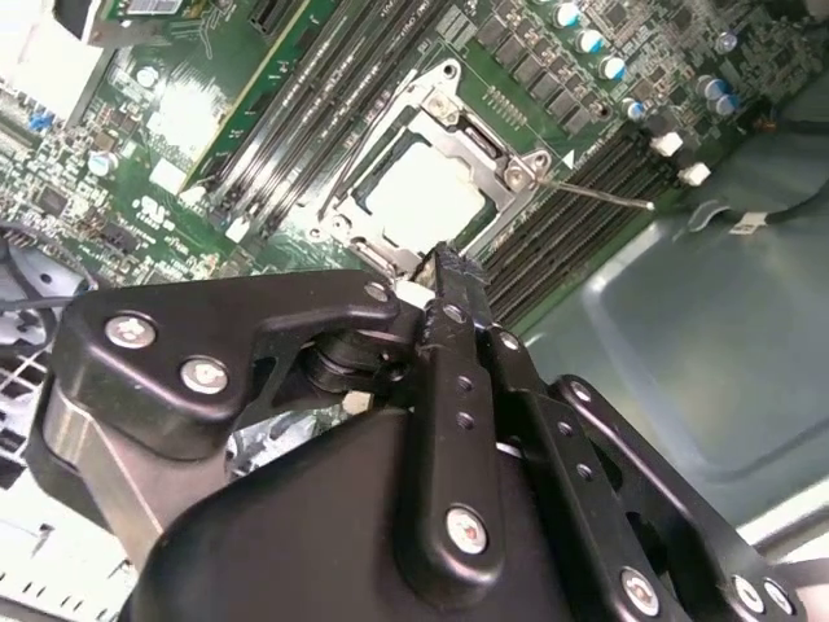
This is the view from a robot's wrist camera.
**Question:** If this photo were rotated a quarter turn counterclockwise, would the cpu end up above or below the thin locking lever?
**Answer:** below

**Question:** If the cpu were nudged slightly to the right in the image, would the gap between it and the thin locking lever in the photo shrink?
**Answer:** yes

